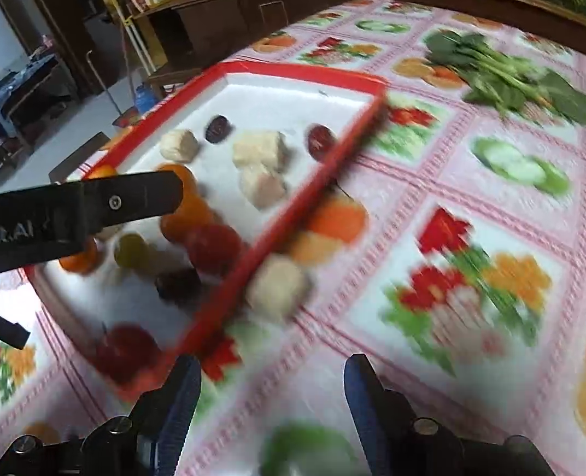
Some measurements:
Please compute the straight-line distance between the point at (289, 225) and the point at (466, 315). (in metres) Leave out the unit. 0.109
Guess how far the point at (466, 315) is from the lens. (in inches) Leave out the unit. 6.1
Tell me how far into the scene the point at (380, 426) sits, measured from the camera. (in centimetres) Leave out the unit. 7.5
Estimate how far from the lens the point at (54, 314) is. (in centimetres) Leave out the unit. 17.5
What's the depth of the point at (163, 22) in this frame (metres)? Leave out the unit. 1.603
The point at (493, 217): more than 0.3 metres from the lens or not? no
